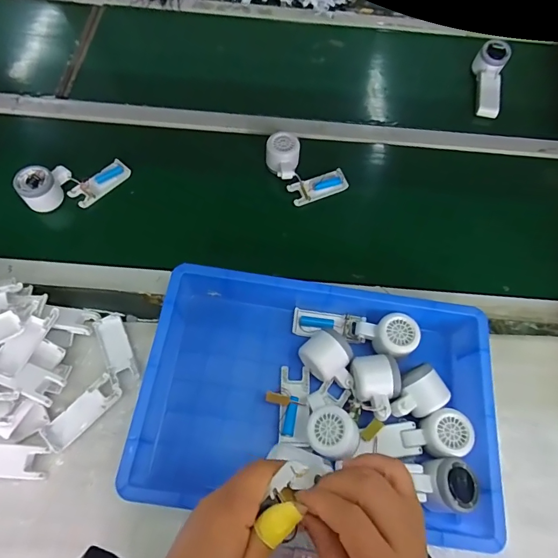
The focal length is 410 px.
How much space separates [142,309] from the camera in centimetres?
61.0

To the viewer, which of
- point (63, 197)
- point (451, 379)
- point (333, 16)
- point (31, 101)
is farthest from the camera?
point (333, 16)

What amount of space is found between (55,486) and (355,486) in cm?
42.8

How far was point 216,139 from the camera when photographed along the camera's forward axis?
0.78 m

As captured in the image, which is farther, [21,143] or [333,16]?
[333,16]

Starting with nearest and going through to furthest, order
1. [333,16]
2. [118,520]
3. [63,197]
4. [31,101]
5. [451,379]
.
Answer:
[118,520], [451,379], [63,197], [31,101], [333,16]

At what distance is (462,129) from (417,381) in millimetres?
547

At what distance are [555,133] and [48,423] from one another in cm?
100.2

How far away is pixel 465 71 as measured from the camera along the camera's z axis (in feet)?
2.87

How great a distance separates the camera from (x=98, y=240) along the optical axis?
718 millimetres

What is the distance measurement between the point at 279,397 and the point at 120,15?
35.18 inches

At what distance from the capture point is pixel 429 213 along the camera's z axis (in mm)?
773

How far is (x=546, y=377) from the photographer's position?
1.970 ft

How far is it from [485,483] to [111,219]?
685 millimetres

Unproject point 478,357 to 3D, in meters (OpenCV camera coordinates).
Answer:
(0.262, 0.104, 0.538)

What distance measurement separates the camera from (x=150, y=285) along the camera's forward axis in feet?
2.08

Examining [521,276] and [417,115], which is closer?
[521,276]

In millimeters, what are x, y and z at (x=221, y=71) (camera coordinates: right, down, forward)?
(-126, -452, 890)

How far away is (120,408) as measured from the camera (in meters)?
0.55

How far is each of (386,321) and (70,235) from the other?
0.54 metres

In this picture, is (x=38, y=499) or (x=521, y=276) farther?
(x=521, y=276)

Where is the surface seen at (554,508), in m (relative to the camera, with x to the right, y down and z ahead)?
(0.359, 0.299, 0.533)

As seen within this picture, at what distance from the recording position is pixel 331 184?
0.72 m
